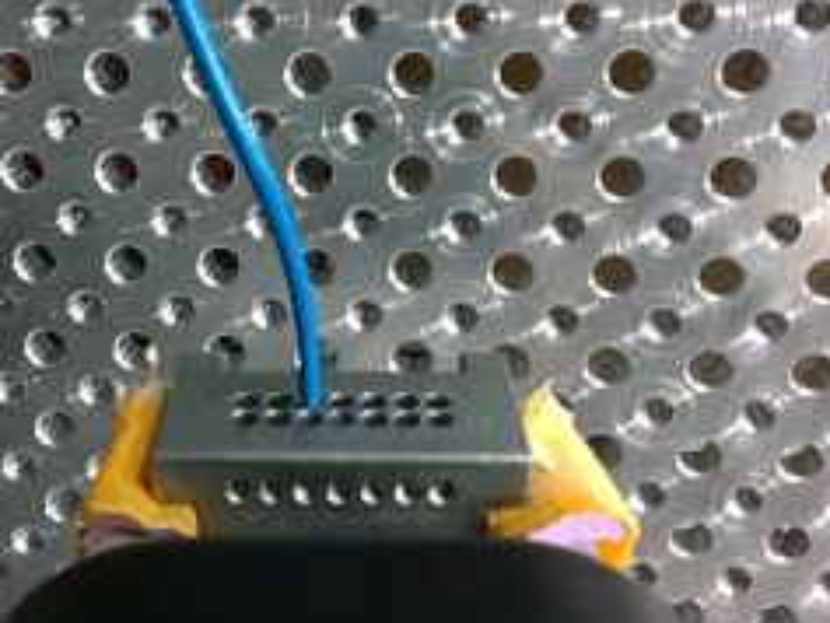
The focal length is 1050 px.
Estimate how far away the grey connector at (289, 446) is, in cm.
12.1
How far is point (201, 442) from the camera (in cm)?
12.4
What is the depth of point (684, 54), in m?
0.194
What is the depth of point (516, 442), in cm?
12.2
